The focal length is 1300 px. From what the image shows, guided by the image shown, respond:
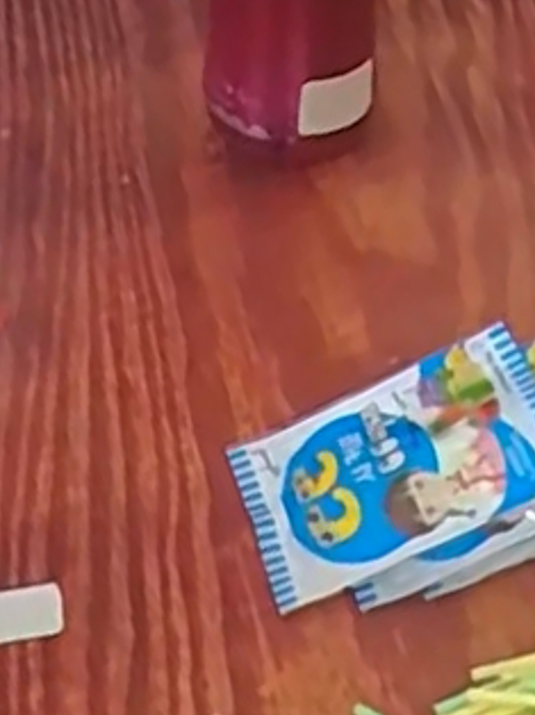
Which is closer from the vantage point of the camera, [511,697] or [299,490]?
[511,697]

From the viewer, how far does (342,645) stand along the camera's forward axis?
40.6 centimetres

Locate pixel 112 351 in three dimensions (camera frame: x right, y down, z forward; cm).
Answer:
(-5.6, -0.2, 47.1)

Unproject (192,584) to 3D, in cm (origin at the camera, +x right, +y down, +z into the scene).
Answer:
(-2.4, 7.2, 41.7)

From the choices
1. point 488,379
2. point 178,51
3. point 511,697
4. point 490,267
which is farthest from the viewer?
point 178,51

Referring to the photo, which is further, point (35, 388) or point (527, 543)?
point (35, 388)

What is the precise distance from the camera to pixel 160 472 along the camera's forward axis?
443 millimetres

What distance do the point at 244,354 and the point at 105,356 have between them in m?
0.05

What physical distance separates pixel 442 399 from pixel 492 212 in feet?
0.39

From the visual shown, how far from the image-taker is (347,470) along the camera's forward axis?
0.43 meters

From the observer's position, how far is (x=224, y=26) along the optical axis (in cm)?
49.5

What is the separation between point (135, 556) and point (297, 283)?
12.6 centimetres

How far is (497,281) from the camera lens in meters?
0.50

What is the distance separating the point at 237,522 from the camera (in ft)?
1.42

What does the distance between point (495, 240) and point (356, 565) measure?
163 millimetres

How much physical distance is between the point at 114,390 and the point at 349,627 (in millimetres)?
119

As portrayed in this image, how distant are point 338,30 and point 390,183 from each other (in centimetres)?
7.5

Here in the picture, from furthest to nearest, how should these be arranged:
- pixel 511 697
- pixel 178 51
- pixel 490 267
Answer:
pixel 178 51, pixel 490 267, pixel 511 697

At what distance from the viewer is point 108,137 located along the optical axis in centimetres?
53.7

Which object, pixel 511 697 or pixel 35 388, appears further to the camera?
pixel 35 388

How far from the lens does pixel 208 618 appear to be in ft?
1.34

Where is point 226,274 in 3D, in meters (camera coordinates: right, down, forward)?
(-0.016, -0.032, 0.497)

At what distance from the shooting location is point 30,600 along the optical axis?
1.346ft
